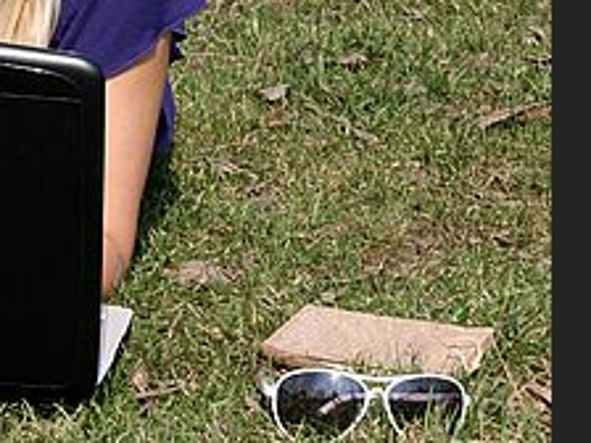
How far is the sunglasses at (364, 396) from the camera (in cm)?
337.7
